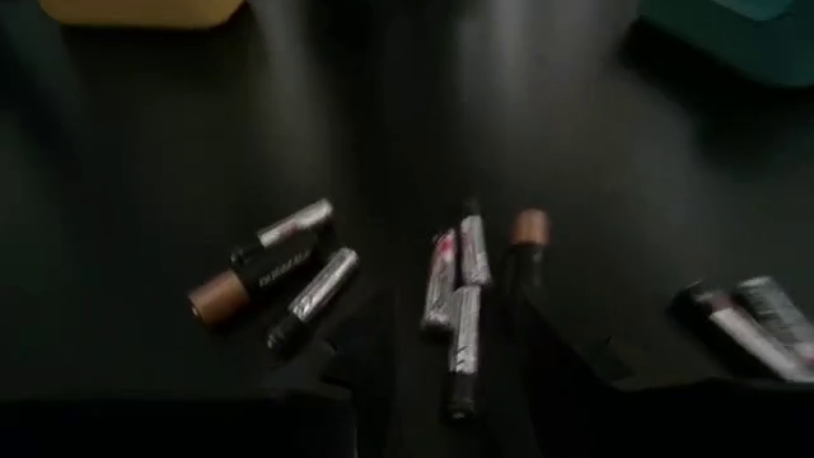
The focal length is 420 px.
Which is closest to the pincers, the teal bin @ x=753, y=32 or the silver battery @ x=436, y=319?
the silver battery
